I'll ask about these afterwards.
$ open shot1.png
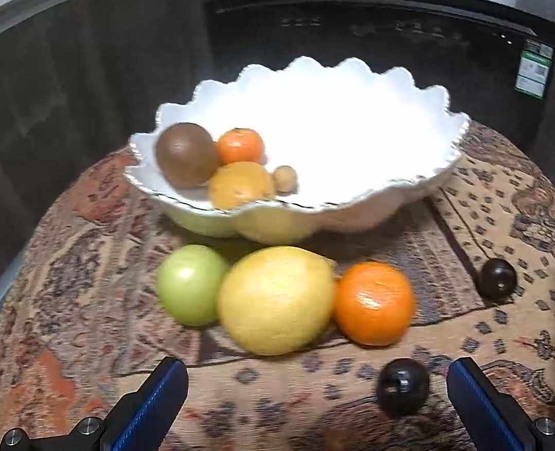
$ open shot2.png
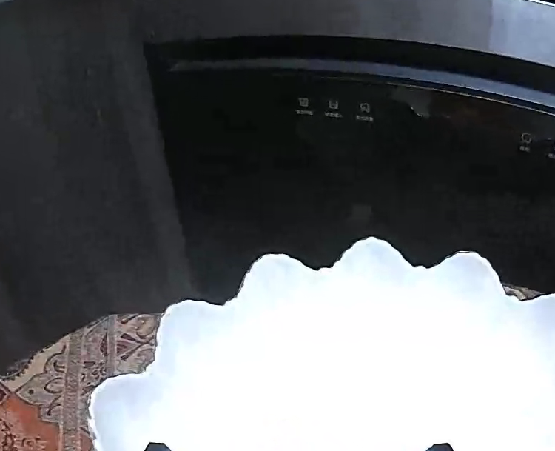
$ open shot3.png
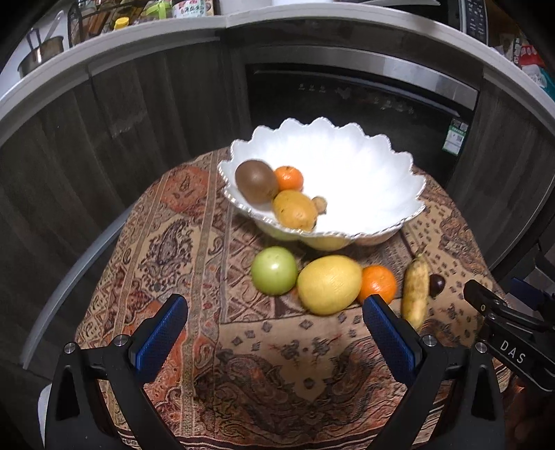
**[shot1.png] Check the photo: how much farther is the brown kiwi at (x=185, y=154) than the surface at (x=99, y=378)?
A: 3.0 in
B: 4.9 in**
A

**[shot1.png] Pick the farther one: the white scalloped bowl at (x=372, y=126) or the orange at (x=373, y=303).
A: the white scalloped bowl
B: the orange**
A

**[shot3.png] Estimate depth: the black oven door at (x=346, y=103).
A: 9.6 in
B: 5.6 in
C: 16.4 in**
C

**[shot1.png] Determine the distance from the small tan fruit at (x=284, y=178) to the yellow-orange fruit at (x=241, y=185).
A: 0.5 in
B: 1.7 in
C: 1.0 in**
B

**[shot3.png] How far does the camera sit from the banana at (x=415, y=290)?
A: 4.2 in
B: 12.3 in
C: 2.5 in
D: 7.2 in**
D

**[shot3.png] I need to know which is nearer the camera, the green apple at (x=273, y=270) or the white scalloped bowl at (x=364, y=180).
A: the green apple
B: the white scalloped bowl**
A

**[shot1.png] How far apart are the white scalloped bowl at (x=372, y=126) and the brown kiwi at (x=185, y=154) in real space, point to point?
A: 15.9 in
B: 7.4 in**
B

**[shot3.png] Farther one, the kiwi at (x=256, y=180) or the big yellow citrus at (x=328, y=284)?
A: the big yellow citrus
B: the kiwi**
B

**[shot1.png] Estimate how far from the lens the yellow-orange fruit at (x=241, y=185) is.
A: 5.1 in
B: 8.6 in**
B

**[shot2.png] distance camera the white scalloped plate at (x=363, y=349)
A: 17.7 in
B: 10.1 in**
B

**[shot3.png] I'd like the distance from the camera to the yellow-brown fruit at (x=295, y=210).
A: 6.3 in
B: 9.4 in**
B

